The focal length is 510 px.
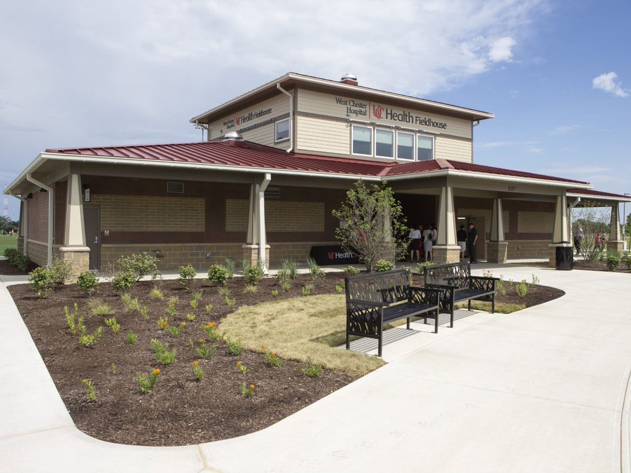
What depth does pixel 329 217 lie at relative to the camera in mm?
21161

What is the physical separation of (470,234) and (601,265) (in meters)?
5.34

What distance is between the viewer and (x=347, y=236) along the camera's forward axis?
19.1 m

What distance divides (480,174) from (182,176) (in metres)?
9.32

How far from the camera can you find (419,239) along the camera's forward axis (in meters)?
21.8

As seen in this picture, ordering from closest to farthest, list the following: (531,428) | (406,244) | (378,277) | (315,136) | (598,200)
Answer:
(531,428)
(378,277)
(406,244)
(315,136)
(598,200)

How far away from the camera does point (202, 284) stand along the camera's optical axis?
12.8 m

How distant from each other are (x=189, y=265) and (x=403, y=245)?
663cm

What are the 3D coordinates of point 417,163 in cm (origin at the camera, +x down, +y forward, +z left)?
(-278, 1934, -390)

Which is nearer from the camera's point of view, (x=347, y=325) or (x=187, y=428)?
(x=187, y=428)

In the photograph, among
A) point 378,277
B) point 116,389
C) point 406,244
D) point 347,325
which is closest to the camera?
point 116,389

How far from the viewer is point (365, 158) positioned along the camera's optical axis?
22189 mm

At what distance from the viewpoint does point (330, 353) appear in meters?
6.64

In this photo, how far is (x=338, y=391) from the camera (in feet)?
17.5

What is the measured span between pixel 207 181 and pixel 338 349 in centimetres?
1120

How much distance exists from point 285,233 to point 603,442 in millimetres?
16315

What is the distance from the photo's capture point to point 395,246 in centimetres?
1589

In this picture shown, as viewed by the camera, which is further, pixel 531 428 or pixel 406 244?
pixel 406 244

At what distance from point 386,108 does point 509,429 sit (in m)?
19.9

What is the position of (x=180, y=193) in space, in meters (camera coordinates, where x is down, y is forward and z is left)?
(-1.50, 17.68, 4.73)

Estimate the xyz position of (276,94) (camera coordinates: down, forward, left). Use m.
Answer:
(-6.00, 21.33, 1.66)

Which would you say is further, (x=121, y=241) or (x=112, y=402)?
(x=121, y=241)

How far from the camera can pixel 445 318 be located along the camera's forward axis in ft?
30.4
